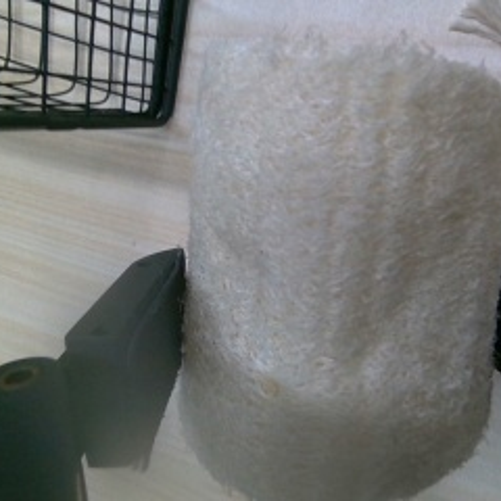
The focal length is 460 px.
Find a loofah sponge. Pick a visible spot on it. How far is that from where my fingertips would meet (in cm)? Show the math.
Where the fingertips would meet: pixel (329, 276), depth ≈ 11.2 cm
Loofah sponge: pixel (343, 272), depth ≈ 6.7 cm
Forward = object depth − fingertip depth = 6.7 − 11.2 = -4.5 cm
Right of the fingertips ≈ -0.2 cm
Down from the fingertips ≈ -0.3 cm
Total distance = √(forward² + right² + down²) = √((-4.5)² + (-0.2)² + (-0.3)²) = 4.5 cm
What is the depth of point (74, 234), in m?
0.16
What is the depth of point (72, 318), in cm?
16.9
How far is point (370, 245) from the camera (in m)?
0.07
